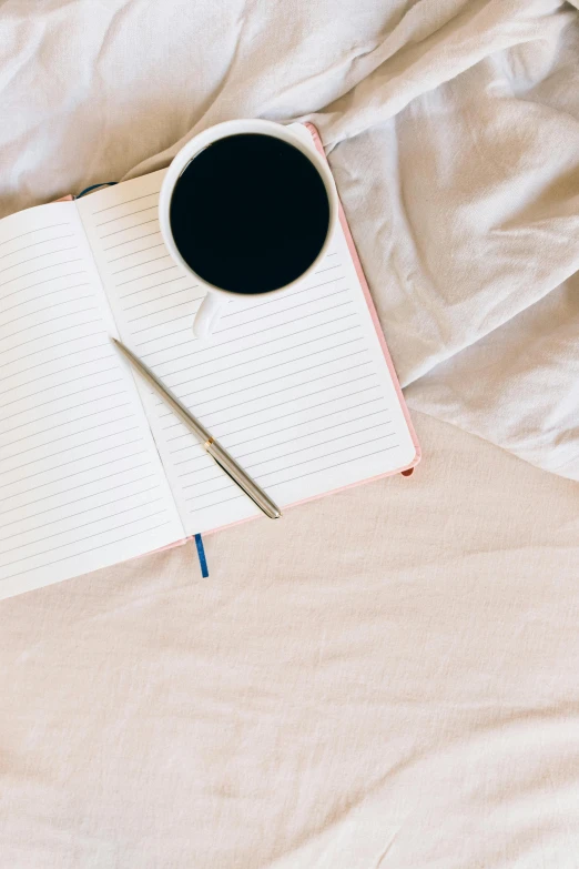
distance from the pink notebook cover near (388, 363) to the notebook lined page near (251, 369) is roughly 8 cm
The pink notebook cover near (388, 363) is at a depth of 60 cm.
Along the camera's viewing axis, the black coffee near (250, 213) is 52 cm out.
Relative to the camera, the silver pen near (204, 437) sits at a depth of 58 cm.
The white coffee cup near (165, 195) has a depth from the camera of 52 cm.
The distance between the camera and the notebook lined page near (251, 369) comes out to 59 cm.
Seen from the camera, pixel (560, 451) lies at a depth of 60 cm.
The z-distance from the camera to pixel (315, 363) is 59 cm.
